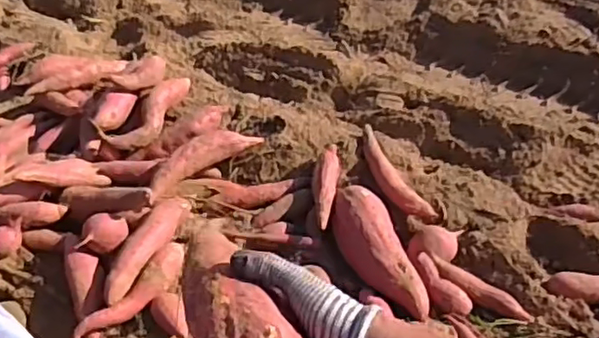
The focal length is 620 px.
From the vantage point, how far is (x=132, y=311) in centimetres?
96.8

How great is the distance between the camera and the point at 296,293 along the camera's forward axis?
1.489 feet

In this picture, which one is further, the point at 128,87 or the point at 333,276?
the point at 128,87

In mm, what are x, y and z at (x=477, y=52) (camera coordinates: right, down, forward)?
(455, -298, 1581)

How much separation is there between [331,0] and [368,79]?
39.1 cm

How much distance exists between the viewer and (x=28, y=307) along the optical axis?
3.380 feet

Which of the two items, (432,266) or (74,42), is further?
(74,42)

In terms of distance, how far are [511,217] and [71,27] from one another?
3.911 feet

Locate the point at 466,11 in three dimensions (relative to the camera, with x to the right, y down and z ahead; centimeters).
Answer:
(44.5, -41.8, 164.5)

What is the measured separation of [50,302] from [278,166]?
0.486m

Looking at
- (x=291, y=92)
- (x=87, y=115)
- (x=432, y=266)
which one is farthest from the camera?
(x=291, y=92)

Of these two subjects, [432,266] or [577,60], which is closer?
[432,266]

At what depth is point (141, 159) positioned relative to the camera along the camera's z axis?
49.96 inches

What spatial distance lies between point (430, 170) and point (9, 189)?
2.570 ft

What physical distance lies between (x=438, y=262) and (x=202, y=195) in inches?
18.18

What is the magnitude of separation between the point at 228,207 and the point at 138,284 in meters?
0.246

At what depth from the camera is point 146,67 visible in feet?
4.331

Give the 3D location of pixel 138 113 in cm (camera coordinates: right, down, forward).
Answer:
(-34.1, -11.7, 131.4)

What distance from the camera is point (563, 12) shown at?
1.666 m

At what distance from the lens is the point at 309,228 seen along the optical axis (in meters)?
1.125

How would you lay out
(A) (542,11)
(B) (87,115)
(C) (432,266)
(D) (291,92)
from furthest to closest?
(A) (542,11)
(D) (291,92)
(B) (87,115)
(C) (432,266)

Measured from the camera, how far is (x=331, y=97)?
57.99 inches

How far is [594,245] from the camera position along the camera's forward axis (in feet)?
3.516
